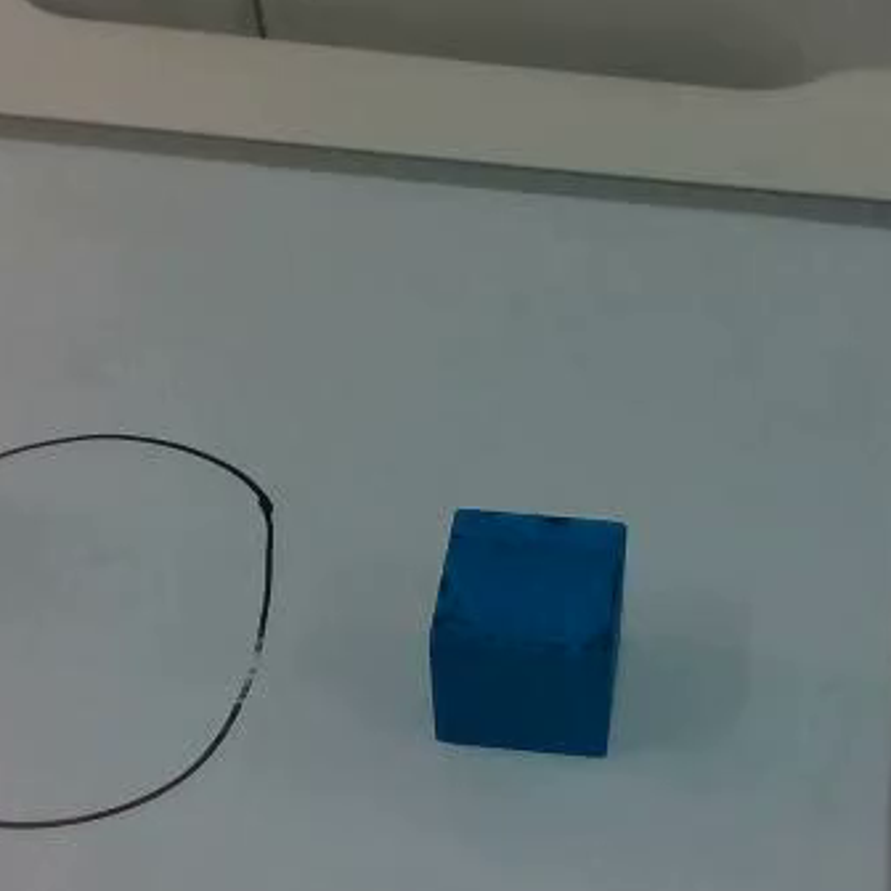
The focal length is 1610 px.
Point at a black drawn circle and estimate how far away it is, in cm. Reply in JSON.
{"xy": [266, 510], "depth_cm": 53.7}
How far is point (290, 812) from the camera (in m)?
0.459
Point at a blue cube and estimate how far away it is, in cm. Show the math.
Location: (531, 584)
Edge pixels: (515, 749), (535, 514)
Size in the image = √((535 - 515)² + (749 - 514)²) = 236 px
Actual size ≈ 6.9 cm
Depth = focal length · actual size / size in the image = 1610 · 6.9 / 236 = 47.1 cm
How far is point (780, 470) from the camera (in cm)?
54.8
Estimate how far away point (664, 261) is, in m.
0.624
